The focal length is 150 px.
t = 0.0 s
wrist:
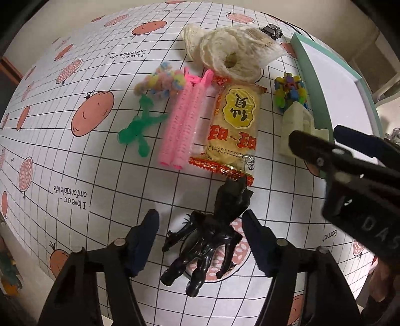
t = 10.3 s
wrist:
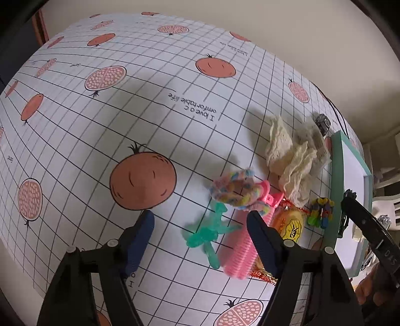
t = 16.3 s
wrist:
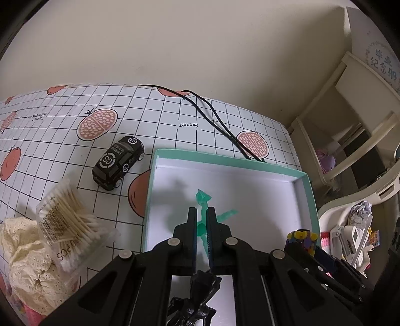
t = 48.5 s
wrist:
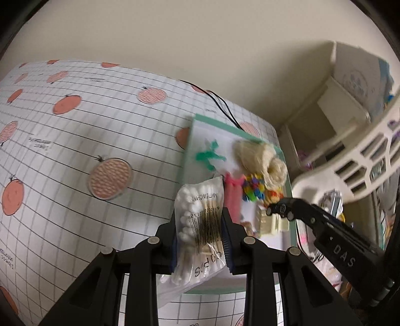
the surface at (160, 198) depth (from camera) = 189 millimetres.
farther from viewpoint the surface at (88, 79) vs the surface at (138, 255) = The surface at (88, 79).
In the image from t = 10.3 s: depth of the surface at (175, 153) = 153 millimetres.
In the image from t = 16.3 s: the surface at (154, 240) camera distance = 135 millimetres.
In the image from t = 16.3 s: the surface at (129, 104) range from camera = 225 millimetres.
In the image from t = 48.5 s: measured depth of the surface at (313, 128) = 435 millimetres.
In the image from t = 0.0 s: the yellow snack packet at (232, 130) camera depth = 139 millimetres.
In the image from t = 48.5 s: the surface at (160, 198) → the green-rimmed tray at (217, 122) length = 168 millimetres.
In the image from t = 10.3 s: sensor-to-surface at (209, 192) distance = 153 millimetres.
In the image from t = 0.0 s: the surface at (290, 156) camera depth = 148 millimetres.
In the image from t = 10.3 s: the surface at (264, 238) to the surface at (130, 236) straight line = 73 millimetres.
